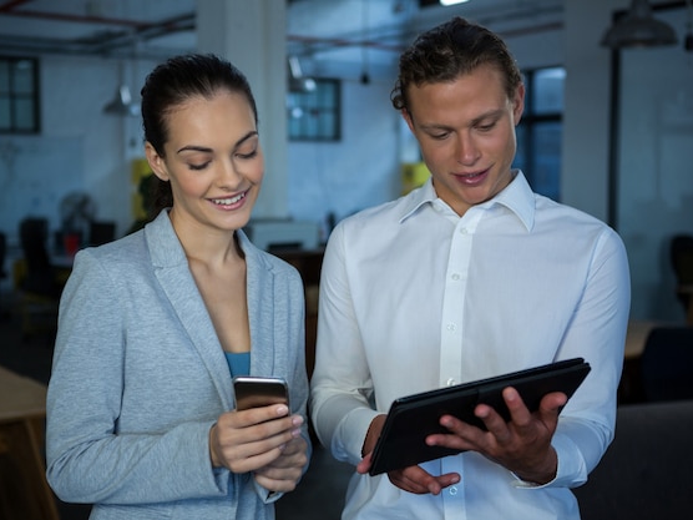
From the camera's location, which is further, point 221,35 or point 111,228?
point 111,228

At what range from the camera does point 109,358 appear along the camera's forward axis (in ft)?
4.71

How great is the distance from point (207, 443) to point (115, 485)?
6.7 inches

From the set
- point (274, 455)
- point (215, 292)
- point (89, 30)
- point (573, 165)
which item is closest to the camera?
point (274, 455)

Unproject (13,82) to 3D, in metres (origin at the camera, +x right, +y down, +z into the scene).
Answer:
(-4.57, -2.43, 11.98)

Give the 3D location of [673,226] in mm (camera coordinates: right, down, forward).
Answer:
(3059, -315, 8297)

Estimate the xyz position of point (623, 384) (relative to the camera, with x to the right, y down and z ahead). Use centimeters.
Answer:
(140, 63, 448)

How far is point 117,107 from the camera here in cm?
1053

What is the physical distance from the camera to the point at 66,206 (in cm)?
1206

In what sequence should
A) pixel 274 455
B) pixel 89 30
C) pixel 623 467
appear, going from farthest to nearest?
pixel 89 30 > pixel 623 467 > pixel 274 455

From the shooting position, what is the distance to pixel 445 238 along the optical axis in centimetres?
160

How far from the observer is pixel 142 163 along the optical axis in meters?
12.7

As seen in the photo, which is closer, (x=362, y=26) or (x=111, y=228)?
(x=111, y=228)

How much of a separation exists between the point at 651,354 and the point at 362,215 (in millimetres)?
2736

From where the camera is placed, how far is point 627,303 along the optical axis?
60.5 inches

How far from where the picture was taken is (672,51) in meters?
8.02

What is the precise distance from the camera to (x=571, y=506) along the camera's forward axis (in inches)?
60.3

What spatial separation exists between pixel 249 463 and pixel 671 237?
7.70 meters

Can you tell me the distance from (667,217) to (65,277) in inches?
226

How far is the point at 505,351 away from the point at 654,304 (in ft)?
24.5

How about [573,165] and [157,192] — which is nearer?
[157,192]

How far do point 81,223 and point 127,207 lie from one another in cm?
103

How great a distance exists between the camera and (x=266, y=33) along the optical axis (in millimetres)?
6657
